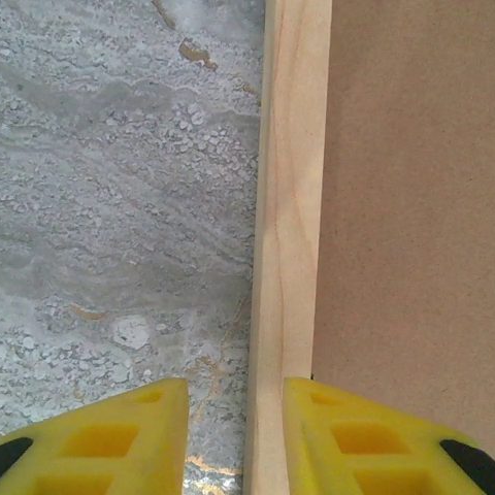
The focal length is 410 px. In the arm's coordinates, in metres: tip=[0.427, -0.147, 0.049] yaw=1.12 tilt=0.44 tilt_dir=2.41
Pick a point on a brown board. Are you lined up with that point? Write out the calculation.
Brown board: pixel (434, 327)
Where the gripper would land: (222, 361)
Error right in the image ≈ 0.065 m
Error up in the image ≈ 0.010 m
Image right, in the arm's axes = (cos(yaw), sin(yaw)) = (cos(1.12), sin(1.12)) = (0.436, 0.900)
Image up, in the arm's axes = (-sin(yaw), cos(yaw)) = (-0.900, 0.436)
Move = error right × image right + error up × image up = 0.065 × (0.436, 0.900) + 0.010 × (-0.900, 0.436) = (0.019, 0.063) m
New position = tip + move = (0.427, -0.147) + (0.019, 0.063) = (0.446, -0.084) m
Distance to move = √(0.019² + 0.063²) = 0.066 m
Lined up (within 0.02 m)? 0.066 ≥ 0.02, so no
